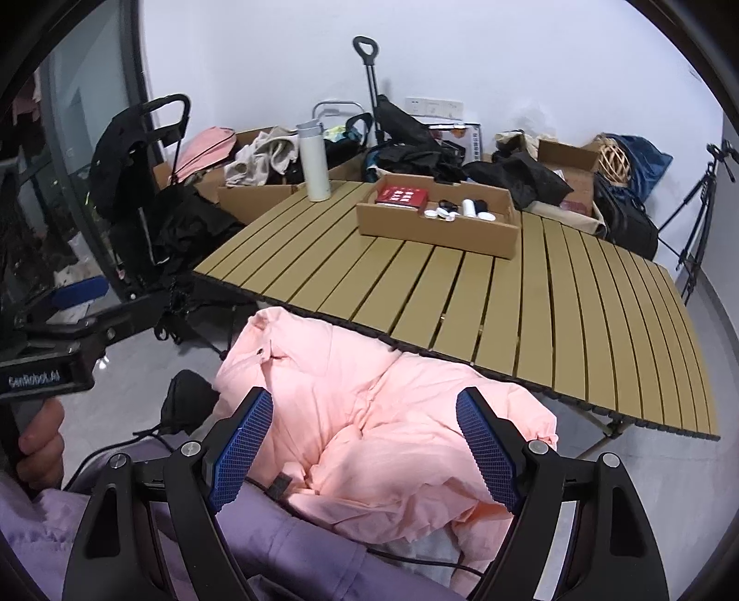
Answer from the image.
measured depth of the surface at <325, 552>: 135 mm
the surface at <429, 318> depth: 399 mm
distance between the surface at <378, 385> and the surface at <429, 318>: 125 mm
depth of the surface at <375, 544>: 180 mm
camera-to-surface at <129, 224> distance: 718 mm
